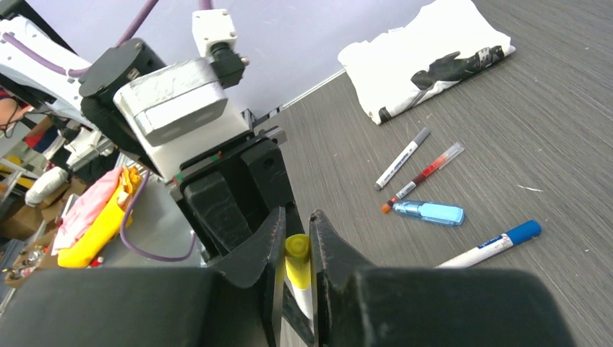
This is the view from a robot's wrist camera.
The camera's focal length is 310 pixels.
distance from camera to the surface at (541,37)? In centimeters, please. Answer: Approx. 46.8 cm.
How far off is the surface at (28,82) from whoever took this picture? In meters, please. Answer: Approx. 0.337 m.
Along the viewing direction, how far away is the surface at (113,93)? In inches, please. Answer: Approx. 7.8 in.
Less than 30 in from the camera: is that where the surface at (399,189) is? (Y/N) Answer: Y.
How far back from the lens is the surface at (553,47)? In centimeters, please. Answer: Approx. 44.7 cm.
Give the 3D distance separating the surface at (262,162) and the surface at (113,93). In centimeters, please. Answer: Approx. 10.8 cm.
